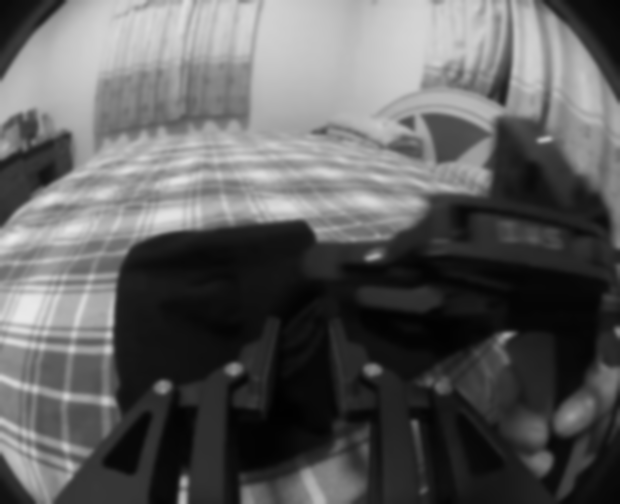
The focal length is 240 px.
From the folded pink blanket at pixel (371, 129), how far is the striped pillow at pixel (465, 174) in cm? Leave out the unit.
64.5
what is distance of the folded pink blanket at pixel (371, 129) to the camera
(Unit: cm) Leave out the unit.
120.9
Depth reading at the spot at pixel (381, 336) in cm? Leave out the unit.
16.2
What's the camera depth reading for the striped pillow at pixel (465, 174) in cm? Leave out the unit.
81.3
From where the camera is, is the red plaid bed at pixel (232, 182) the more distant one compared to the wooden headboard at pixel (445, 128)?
No.
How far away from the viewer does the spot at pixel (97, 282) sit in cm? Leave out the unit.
16.5
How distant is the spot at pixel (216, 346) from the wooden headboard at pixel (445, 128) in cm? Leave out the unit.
162.9
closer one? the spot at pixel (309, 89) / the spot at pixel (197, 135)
spot at pixel (197, 135)
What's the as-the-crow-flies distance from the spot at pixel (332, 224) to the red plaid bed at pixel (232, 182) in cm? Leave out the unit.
21.9
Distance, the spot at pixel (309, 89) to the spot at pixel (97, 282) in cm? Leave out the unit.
248.8
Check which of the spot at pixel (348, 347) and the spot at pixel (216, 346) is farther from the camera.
spot at pixel (216, 346)
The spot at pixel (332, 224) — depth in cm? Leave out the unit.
30.8
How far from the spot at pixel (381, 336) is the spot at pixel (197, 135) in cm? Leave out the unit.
131.0
